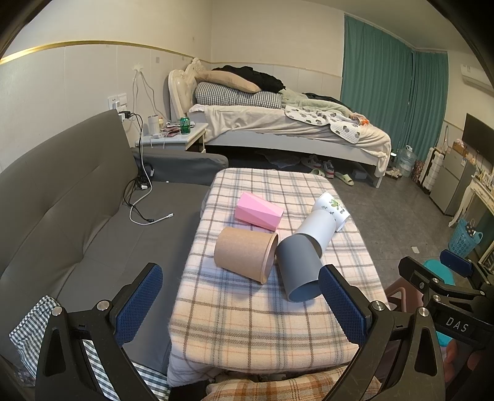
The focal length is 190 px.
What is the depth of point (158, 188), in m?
0.927
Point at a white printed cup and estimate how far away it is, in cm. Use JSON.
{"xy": [333, 208], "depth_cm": 40.1}
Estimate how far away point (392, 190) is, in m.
1.662
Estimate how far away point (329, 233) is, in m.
0.343
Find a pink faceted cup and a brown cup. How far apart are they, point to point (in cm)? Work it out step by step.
Pink faceted cup: pixel (258, 210), depth ≈ 39.8 cm
Brown cup: pixel (245, 253), depth ≈ 28.0 cm
Offset across the image ≈ 7.2 cm
Depth offset = 39.8 - 28.0 = 11.8 cm
Total distance = √(offset across the image² + depth offset²) = √(7.2² + 11.8²) = 13.8 cm
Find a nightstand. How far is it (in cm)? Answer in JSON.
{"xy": [173, 138], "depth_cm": 109.5}
